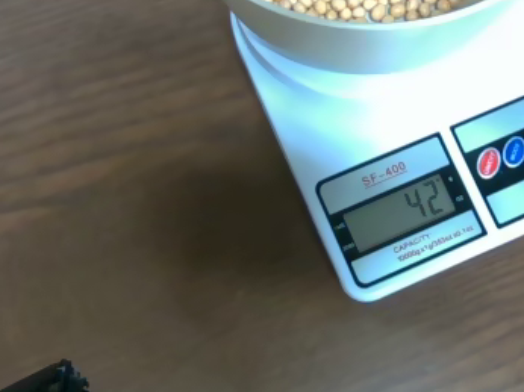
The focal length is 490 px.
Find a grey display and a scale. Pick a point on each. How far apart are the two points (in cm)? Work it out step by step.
Grey display: pixel (417, 205), depth ~ 23.6 cm
Scale: pixel (447, 152), depth ~ 24.0 cm
Gap in the image plane ~ 3.0 cm
Depth gap = 24.0 - 23.6 = 0.4 cm
Distance = sqrt(gap in the image plane**2 + depth gap**2) = sqrt(3.0**2 + 0.4**2) = 3.0 cm
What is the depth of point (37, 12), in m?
0.290
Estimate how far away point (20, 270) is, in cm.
25.2
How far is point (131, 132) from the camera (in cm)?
26.9
